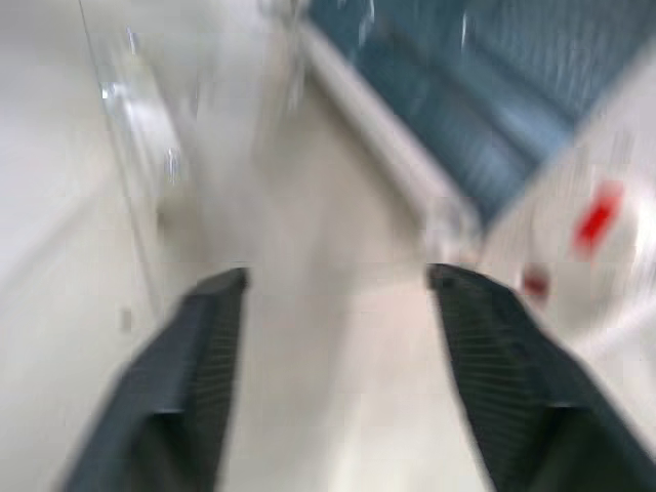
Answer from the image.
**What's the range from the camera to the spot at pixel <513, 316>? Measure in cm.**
Estimated at 7.2 centimeters.

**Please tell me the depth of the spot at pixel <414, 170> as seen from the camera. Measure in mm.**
Approximately 243 millimeters.

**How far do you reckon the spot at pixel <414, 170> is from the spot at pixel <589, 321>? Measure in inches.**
Best guess: 4.7 inches.

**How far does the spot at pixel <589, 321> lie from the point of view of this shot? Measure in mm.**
Around 178 millimeters.

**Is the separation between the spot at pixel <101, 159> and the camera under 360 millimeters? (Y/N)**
Y.

